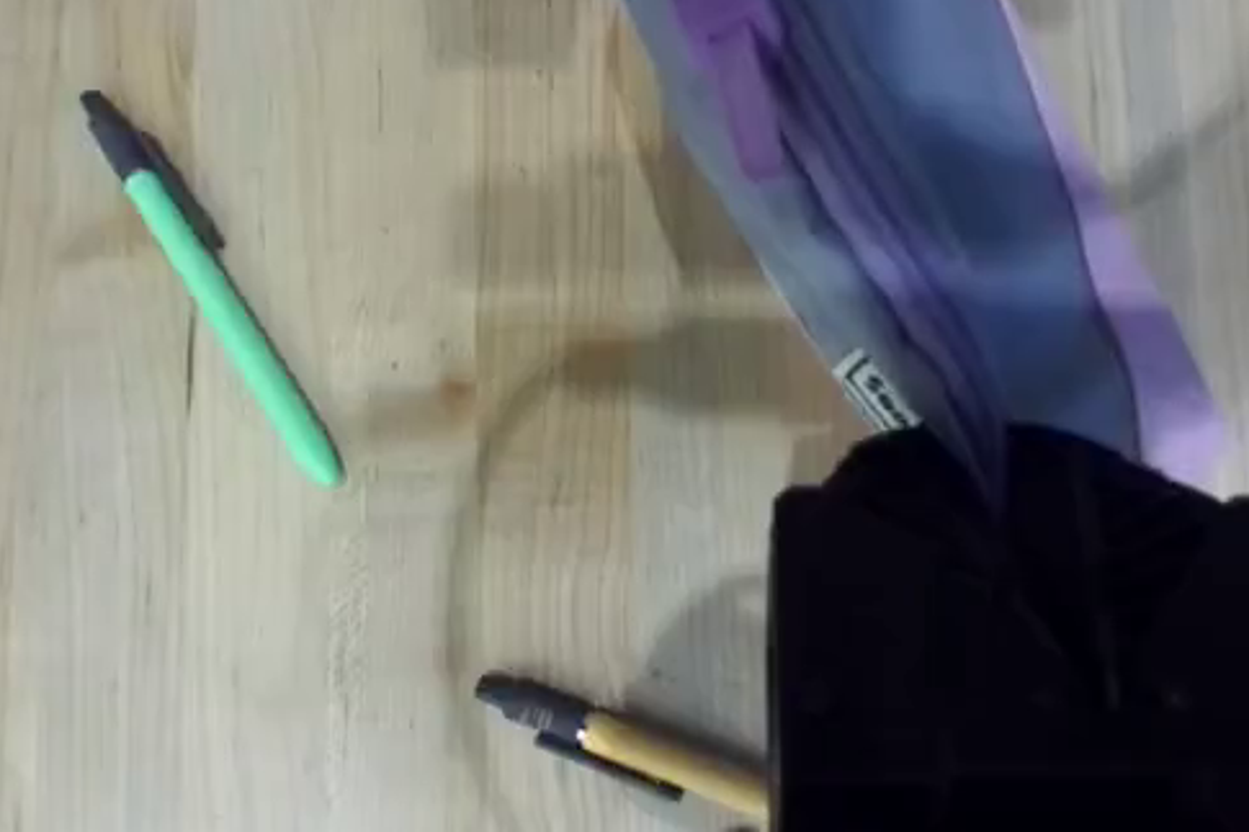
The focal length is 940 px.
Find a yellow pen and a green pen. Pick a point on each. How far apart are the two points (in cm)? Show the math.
Yellow pen: pixel (632, 748), depth ≈ 25.6 cm
Green pen: pixel (220, 292), depth ≈ 28.1 cm
Offset across the image ≈ 17.9 cm
Depth offset = 28.1 - 25.6 = 2.5 cm
Distance = √(offset across the image² + depth offset²) = √(17.9² + 2.5²) = 18.1 cm
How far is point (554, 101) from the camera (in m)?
0.283
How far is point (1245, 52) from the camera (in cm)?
26.4
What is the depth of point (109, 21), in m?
0.300
